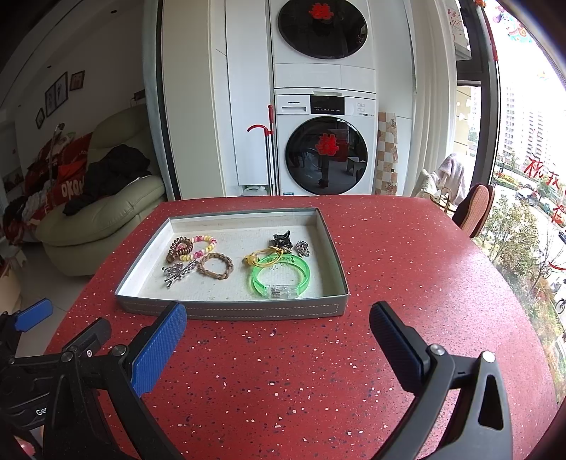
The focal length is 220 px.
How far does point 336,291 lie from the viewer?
255 mm

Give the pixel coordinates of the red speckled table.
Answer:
(407, 265)

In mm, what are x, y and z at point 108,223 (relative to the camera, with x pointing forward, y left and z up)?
(772, 771, 84)

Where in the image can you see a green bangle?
(281,278)

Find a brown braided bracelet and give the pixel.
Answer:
(216,265)

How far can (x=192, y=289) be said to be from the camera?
0.27 metres

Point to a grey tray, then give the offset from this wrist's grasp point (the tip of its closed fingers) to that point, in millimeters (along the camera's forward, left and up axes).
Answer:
(248, 311), offset (94, 32, -39)

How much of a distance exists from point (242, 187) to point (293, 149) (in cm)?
42.4

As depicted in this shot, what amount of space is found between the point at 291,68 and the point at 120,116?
4.159 feet

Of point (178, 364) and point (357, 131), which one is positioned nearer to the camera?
point (178, 364)

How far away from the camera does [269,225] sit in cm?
39.8

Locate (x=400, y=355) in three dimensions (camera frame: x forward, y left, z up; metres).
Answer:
(0.065, -0.047, -0.043)

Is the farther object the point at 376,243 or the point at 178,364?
the point at 376,243

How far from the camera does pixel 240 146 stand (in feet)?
4.00

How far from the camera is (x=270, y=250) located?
0.32m

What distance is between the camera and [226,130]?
104.4cm

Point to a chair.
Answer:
[474,209]

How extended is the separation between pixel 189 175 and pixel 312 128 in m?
0.72

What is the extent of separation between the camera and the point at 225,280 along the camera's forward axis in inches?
11.22

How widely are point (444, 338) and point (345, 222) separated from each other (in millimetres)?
279

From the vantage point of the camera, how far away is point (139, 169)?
108.7cm

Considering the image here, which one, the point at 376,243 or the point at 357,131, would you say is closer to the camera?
the point at 376,243

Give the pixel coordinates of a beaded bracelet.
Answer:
[202,245]
